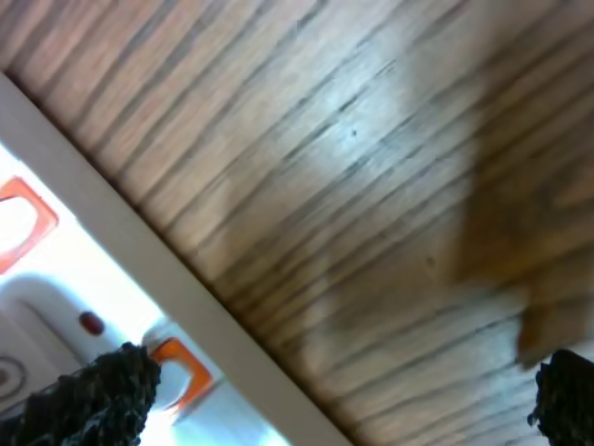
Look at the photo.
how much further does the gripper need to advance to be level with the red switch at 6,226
0.014 m
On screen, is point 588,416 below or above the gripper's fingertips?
below
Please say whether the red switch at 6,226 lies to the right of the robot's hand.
no
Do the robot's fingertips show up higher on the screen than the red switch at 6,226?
no
